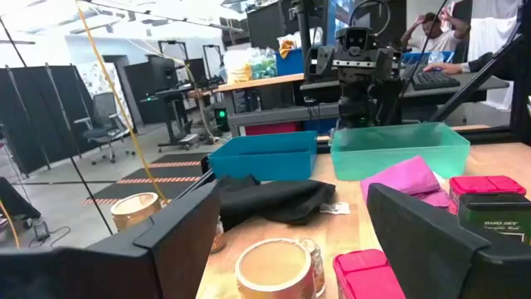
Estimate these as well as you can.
Bucketing x into two bins where bin 0 is the left half, which does the part of the red box @ (367, 281) fall in, column 0 or column 1? Answer: Column 1.
If this photo were flipped top-to-bottom, on which side of centre would the red box @ (367, 281) be: right or left? Answer: Right.
If someone said the camera shows the tan cylinder @ (138, 206) on the gripper's left, would you disagree or agree? Answer: Agree.
